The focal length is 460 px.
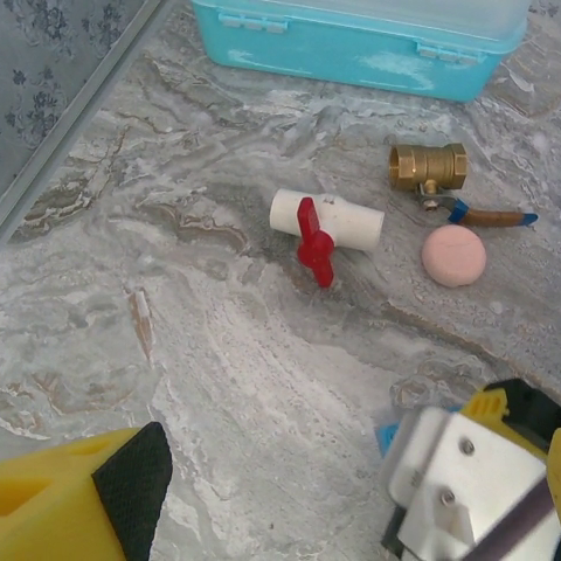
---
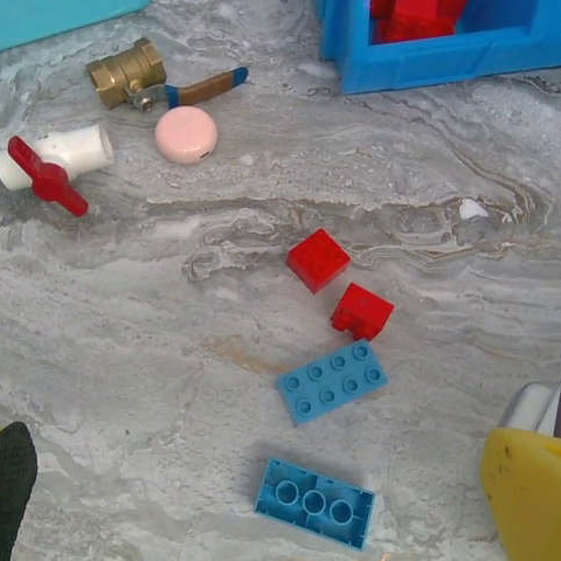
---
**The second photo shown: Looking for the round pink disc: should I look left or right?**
left

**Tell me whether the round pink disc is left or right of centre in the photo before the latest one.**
right

